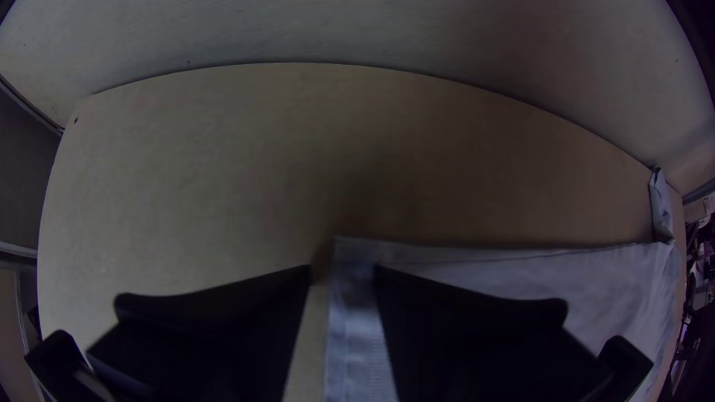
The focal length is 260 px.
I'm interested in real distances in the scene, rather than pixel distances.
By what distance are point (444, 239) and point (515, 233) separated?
0.184 feet

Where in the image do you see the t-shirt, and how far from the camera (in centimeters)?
(354, 257), 13.1 centimeters

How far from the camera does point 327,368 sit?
0.113 metres

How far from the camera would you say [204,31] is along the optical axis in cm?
13.3

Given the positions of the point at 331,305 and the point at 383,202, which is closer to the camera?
the point at 331,305

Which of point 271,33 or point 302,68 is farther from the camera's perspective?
point 302,68

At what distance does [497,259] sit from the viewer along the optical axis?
132 millimetres

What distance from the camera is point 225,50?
15.3cm

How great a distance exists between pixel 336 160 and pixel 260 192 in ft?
0.159

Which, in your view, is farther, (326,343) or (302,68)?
(302,68)

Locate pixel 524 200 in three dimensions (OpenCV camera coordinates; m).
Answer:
(0.130, -0.002, 0.149)

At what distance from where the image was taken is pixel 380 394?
109mm

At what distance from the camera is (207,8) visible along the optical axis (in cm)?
11.4

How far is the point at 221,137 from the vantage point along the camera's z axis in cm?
15.5

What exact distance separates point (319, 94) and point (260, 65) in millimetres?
56

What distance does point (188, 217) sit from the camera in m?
0.141

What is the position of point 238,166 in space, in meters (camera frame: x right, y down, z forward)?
(-0.063, -0.023, 0.150)

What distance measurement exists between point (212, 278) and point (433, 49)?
0.205m
